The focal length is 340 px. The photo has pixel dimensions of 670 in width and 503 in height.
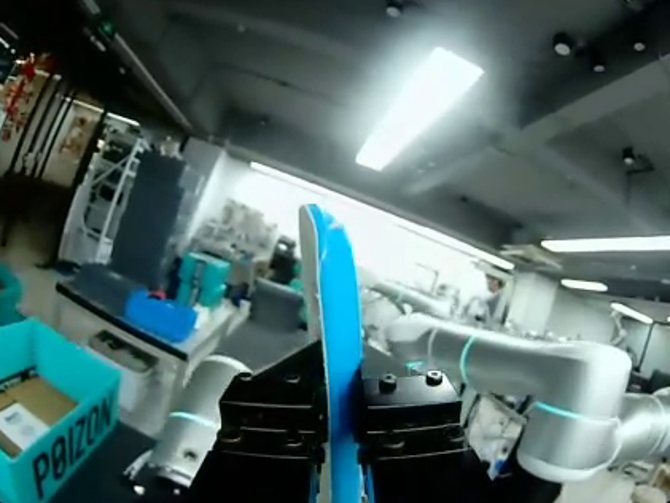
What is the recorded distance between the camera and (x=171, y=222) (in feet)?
5.31

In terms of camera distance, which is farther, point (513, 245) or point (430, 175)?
point (513, 245)

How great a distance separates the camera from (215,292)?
1.90m

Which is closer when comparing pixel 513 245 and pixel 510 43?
pixel 510 43

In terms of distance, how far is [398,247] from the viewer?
4.65 m

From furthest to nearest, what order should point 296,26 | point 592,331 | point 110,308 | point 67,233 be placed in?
point 592,331, point 67,233, point 296,26, point 110,308

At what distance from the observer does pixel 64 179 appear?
2.81m

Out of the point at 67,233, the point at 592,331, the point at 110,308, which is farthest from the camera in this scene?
the point at 592,331

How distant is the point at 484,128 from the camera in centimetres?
256.4

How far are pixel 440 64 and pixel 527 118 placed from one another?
0.97 m

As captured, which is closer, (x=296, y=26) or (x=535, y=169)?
(x=296, y=26)

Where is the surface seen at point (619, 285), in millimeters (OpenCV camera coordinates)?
(4815, 700, 4180)

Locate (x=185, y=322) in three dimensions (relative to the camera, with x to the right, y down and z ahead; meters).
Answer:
(-0.652, 0.318, 1.352)

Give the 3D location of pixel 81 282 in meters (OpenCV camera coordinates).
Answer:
(-1.252, 0.181, 1.321)

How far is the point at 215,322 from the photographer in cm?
179.3

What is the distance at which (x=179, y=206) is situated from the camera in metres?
1.62

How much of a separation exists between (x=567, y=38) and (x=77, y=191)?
4.54 m

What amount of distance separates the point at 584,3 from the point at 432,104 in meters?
1.21

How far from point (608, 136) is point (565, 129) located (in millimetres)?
635

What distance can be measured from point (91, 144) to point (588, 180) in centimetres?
529.0

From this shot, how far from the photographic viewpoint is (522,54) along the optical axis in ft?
5.47

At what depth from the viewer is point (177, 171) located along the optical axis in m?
1.64

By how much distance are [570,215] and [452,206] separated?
1.69 meters
